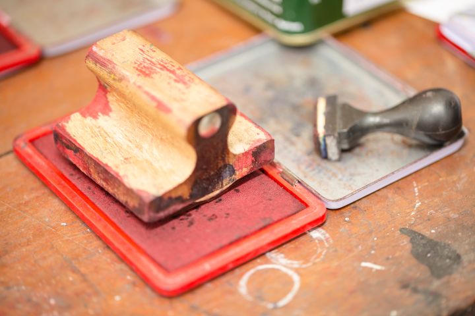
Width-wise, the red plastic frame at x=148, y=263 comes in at 75 mm.
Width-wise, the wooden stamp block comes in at 67 mm.
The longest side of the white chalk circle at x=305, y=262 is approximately 29 mm.
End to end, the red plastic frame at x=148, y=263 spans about 141 mm.
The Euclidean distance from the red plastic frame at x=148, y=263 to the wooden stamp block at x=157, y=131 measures 61 mm.
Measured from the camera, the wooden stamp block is 453 mm away.
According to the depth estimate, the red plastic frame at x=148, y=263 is 435 mm from the camera.
